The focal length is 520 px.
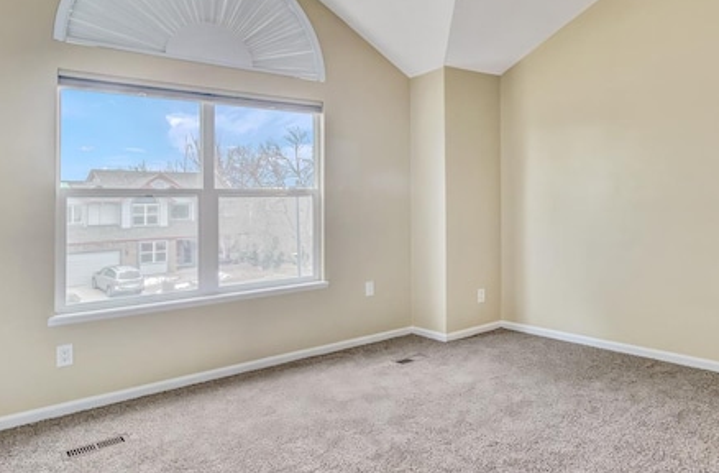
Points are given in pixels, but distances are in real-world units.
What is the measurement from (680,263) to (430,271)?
6.23 ft

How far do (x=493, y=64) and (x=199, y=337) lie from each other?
3.15m

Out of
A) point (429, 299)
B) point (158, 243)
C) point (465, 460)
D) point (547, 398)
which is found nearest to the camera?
point (465, 460)

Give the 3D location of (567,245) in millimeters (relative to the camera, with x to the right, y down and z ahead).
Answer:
(1696, 74, 4042)

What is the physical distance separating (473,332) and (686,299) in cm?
169

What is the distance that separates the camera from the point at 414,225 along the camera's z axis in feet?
14.8

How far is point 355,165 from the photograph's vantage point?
13.7 ft

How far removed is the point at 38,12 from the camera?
297 centimetres

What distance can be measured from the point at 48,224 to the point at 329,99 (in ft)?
6.64

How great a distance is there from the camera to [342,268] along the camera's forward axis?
4167 millimetres

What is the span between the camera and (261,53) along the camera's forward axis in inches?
146

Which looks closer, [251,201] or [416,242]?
[251,201]

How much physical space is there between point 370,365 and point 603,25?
10.1 ft

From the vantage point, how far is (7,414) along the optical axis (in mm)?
2978

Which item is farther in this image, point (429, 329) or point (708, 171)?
point (429, 329)

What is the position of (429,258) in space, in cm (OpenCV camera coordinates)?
(61, 19, 438)

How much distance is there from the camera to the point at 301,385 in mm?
3394

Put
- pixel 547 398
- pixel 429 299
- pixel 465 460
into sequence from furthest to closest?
pixel 429 299, pixel 547 398, pixel 465 460

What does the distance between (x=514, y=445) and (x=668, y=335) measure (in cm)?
182

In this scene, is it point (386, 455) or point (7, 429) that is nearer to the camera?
point (386, 455)

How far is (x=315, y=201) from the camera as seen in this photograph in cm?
408

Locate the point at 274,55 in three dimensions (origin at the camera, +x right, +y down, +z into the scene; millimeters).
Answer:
(-598, -1317, 3772)

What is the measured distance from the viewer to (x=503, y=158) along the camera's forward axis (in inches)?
179
